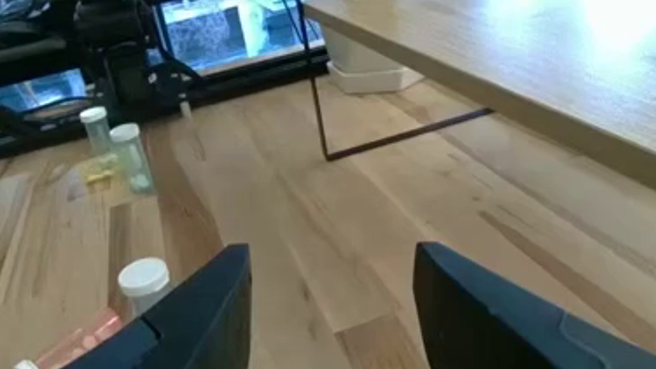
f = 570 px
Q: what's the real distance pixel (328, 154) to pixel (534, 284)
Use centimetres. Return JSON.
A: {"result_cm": 24.8}
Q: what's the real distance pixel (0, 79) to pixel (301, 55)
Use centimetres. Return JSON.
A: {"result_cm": 56.6}
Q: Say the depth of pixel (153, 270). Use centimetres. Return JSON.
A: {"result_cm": 30.1}
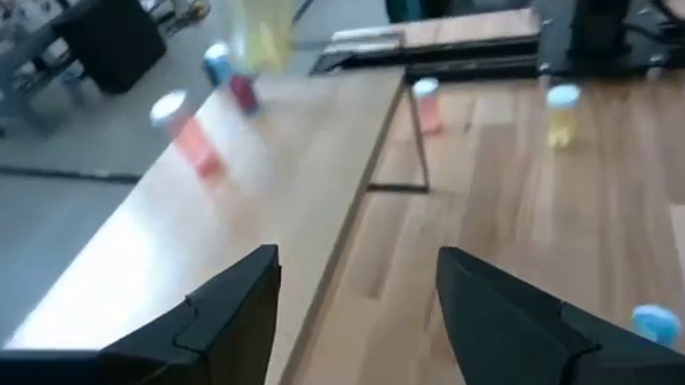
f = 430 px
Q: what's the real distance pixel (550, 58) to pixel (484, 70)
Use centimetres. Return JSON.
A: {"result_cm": 7.5}
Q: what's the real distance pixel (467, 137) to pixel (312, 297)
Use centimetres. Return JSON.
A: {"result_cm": 33.4}
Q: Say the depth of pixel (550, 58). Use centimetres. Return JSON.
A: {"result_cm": 51.6}
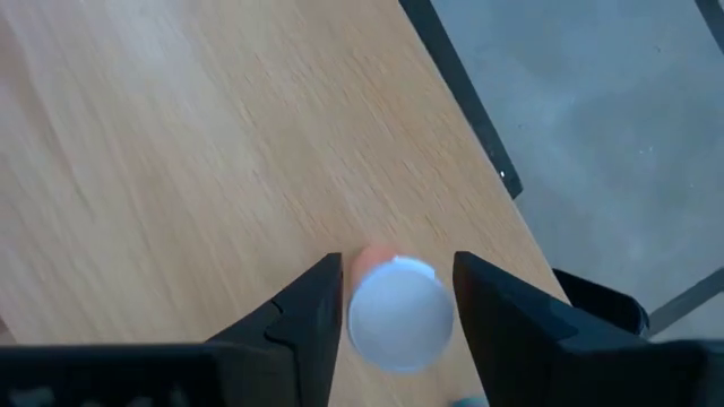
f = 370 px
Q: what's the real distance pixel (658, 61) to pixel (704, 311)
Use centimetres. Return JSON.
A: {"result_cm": 83.8}
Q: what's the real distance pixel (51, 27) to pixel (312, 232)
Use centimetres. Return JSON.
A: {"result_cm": 12.4}
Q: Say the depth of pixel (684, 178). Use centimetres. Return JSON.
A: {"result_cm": 119.1}
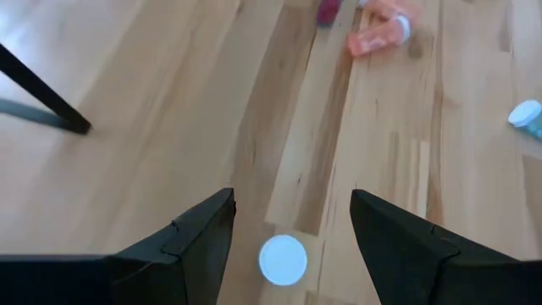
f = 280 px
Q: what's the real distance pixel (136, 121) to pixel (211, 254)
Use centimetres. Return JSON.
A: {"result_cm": 19.7}
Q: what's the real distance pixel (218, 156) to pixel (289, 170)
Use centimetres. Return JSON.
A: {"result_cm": 6.2}
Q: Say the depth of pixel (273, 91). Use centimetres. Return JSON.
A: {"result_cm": 26.0}
